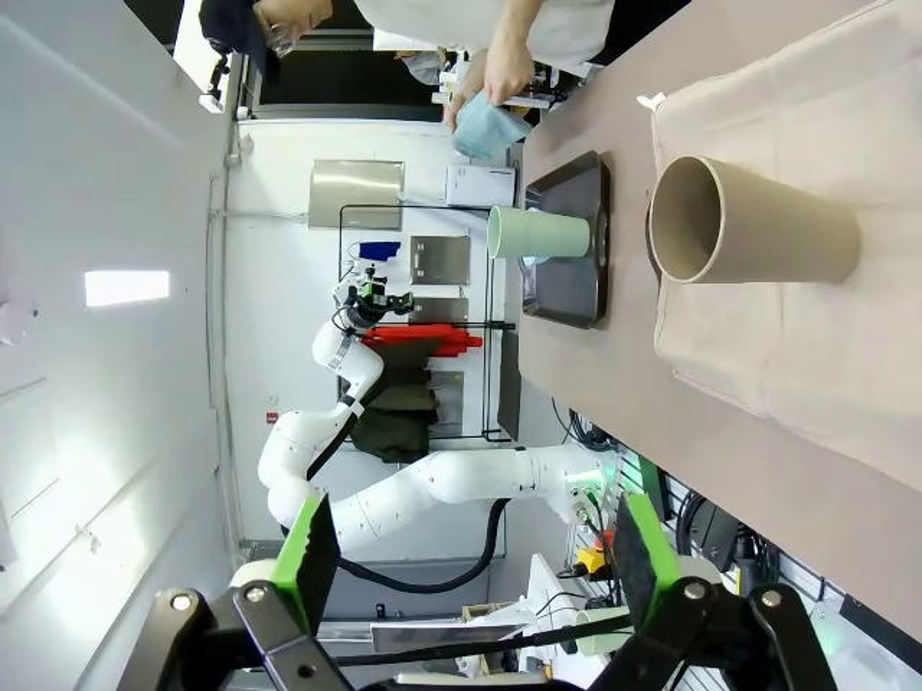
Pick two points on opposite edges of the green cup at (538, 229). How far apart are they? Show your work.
True span ≈ 7.0 cm
Opposite edges: (538, 212), (538, 255)
Span in pixels = 255 - 212 = 43 px
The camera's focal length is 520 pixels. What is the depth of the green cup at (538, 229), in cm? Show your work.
Depth = focal length · true span / span in pixels = 520 · 7.0 / 43 = 84.7 cm
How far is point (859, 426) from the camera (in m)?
0.322
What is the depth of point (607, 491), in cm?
107.0
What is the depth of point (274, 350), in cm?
432.5
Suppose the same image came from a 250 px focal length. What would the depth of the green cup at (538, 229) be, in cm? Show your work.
Depth = focal length · true span / span in pixels = 250 · 7.0 / 43 = 40.7 cm
